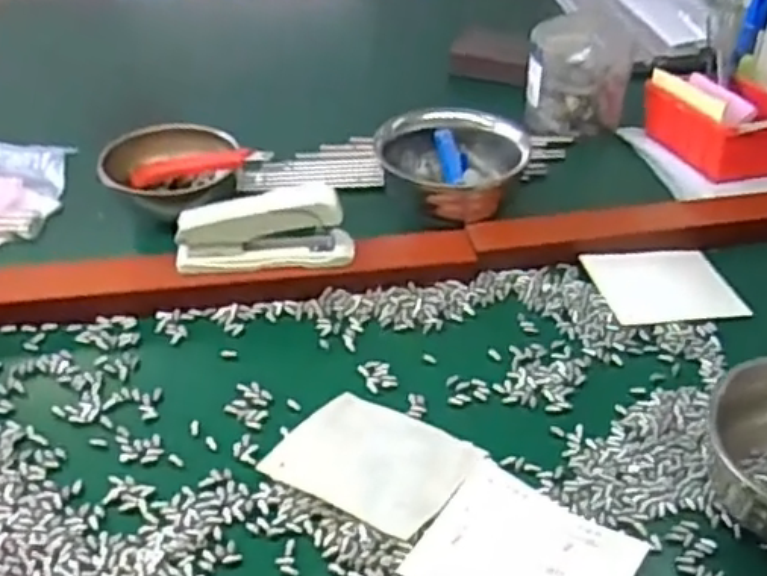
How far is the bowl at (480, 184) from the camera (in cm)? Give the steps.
Opposite edges: (375, 152), (530, 152)
Actual size: about 12.8 cm
Size in the image = 530 - 375 = 155 px
Focal length: about 870 px
Distance = focal length * actual size / size in the image = 870 * 12.8 / 155 = 71.8 cm
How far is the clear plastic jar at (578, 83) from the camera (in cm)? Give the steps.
Opposite edges: (576, 12), (576, 138)
Actual size: about 12.4 cm
Size in the image = 138 - 12 = 126 px
Distance = focal length * actual size / size in the image = 870 * 12.4 / 126 = 85.6 cm
